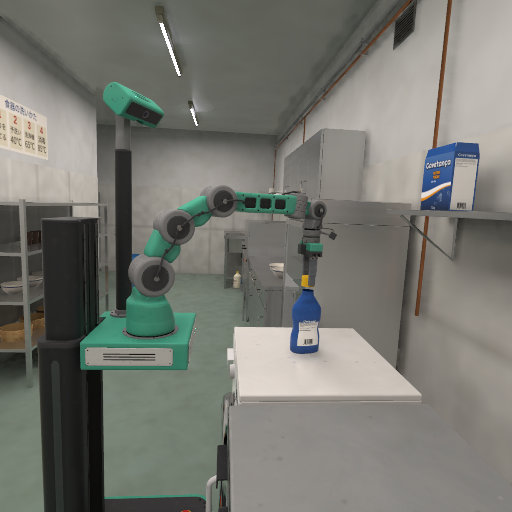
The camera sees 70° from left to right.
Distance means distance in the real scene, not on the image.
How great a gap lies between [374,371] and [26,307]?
7.979 feet

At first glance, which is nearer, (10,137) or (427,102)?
(427,102)

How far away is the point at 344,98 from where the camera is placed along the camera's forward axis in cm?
307.2

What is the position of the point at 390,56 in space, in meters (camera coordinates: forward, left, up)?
(2.218, -0.823, 1.221)

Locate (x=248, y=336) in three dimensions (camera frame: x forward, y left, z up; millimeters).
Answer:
(1511, 31, -336)

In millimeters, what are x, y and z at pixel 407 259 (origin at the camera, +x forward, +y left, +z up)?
(1925, -805, -19)

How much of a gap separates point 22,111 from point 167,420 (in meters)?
2.924

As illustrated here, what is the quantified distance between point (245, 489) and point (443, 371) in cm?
122.6

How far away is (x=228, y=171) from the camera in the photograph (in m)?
7.123

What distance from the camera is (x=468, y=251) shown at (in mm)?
1447

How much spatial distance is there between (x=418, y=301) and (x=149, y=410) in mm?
1843

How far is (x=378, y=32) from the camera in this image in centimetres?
240.9

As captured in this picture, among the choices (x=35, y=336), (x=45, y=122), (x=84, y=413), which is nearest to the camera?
(x=84, y=413)

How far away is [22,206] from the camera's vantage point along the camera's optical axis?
8.120ft

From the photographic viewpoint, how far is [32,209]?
3432 millimetres

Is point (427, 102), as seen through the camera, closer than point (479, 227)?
No

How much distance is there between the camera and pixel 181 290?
5.847 m

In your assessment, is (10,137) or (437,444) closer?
(437,444)

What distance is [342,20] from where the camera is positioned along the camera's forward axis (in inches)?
107.07

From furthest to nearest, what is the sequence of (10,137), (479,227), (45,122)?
(45,122) → (10,137) → (479,227)

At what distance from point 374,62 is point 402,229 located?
52.46 inches

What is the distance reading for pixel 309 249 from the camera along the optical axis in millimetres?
1279

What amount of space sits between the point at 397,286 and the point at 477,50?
3.544ft
